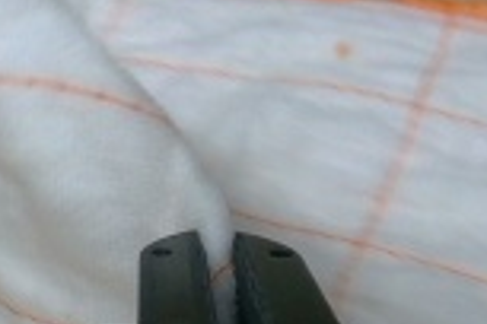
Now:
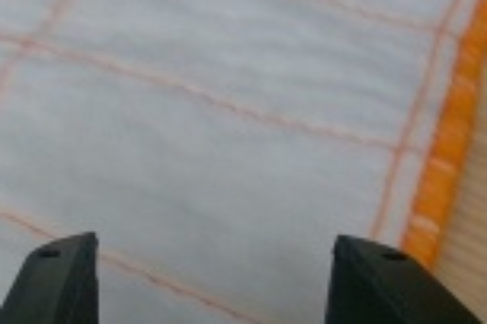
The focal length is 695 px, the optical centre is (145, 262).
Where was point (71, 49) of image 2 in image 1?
[415, 250]
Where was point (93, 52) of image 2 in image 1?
[440, 253]
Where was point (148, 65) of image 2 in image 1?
out of view
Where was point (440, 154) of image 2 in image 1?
out of view
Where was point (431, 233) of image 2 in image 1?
out of view
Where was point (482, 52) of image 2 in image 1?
out of view
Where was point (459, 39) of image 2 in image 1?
out of view
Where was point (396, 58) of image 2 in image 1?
out of view
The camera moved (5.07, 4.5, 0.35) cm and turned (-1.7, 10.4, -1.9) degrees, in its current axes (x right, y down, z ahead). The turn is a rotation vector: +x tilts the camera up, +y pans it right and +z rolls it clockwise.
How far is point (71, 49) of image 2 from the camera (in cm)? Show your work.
Same point in image 1: (415, 250)
Lens distortion: small
With the camera's turn undone = (415, 250) rotated by (1.7, -10.4, 1.9) degrees = (279, 237)
Disparity in x = 279 − 71 = 208 px
Pixels from centre = 279 − 145 = 134 px
Depth = (focal length × move right − pixels from centre × move ahead) / disparity = (695 × 5.07 − 134 × 0.35) / 208 = (3523.65 − 46.9) / 208 = 3476.75 / 208 = 16.7 cm
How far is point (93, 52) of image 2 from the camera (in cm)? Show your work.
Same point in image 1: (440, 253)
Lens distortion: small
With the camera's turn undone = (440, 253) rotated by (1.7, -10.4, 1.9) degrees = (301, 241)
Disparity in x = 301 − 93 = 208 px
Pixels from centre = 301 − 145 = 156 px
Depth = (focal length × move right − pixels from centre × move ahead) / disparity = (695 × 5.07 − 156 × 0.35) / 208 = (3523.65 − 54.6) / 208 = 3469.05 / 208 = 16.7 cm
